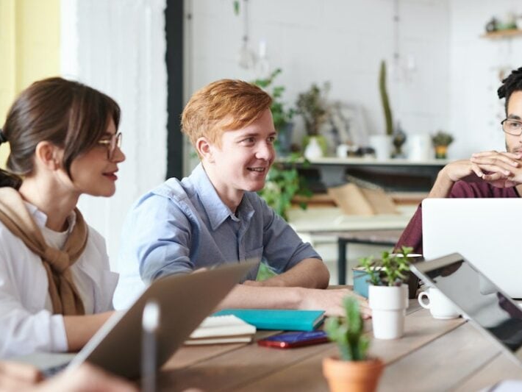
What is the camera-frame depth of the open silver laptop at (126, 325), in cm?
123.8
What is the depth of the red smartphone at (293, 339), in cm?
155.3
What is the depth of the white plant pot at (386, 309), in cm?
161.7
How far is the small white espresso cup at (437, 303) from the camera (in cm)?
183.7
